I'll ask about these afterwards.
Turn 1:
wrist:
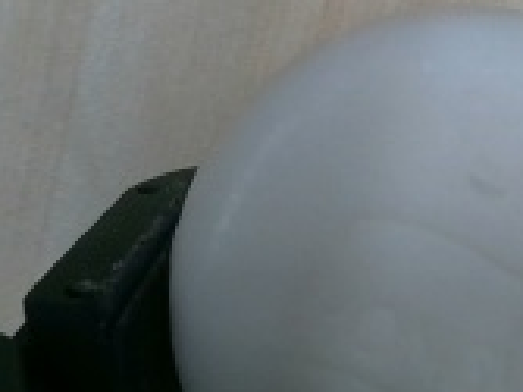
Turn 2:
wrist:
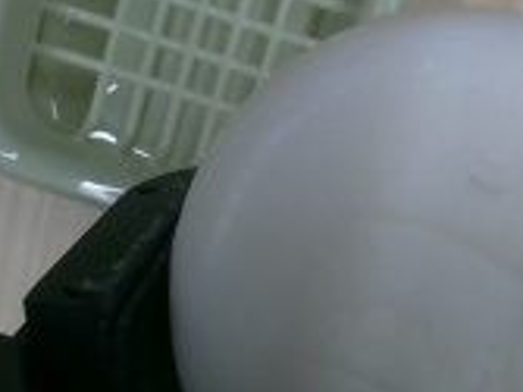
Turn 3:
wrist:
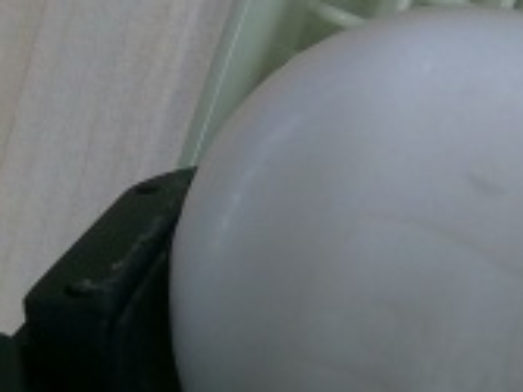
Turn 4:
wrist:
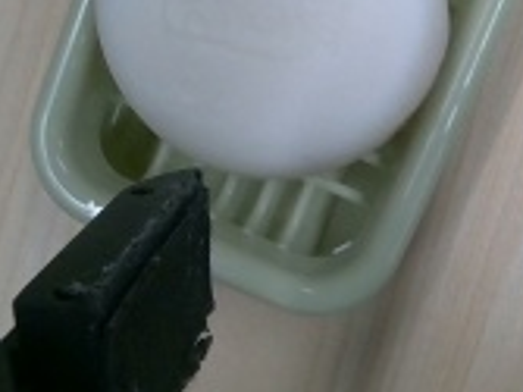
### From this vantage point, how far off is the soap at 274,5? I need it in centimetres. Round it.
12

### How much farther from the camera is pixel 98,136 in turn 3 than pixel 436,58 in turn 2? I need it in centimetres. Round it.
9

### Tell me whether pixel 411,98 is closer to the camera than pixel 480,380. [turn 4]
yes

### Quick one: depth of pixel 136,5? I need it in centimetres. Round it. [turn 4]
13

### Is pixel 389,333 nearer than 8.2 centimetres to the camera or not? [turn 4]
no

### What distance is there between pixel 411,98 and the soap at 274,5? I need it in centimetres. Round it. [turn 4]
3

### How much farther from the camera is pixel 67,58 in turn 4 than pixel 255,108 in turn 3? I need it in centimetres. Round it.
8

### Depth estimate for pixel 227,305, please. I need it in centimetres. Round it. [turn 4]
18

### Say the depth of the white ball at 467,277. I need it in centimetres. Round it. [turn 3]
6

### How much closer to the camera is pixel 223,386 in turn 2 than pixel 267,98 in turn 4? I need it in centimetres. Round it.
5

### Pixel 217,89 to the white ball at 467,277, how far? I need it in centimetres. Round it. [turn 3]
6

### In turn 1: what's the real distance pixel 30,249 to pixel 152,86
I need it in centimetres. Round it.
4

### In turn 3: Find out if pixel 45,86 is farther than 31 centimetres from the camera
no

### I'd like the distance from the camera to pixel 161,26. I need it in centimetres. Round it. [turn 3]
15

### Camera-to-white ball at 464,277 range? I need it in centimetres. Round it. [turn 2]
6

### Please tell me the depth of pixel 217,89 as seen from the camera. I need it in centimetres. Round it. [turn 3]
12

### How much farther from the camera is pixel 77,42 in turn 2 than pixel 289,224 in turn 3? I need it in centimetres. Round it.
9

